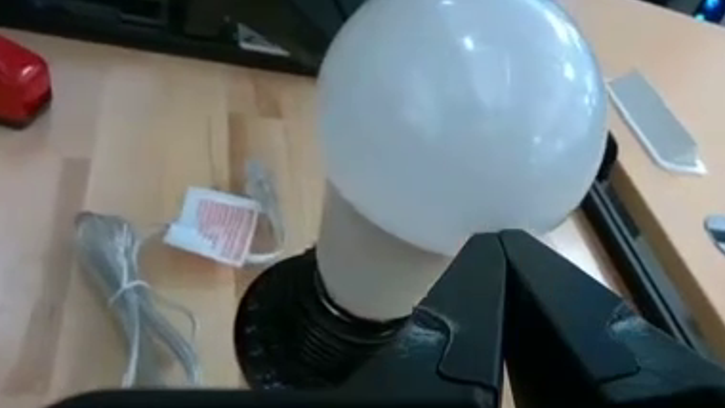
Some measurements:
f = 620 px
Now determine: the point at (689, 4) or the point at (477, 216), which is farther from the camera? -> the point at (689, 4)
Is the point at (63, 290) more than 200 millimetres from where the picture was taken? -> yes
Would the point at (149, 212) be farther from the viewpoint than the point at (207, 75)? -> no
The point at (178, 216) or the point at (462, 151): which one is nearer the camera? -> the point at (462, 151)
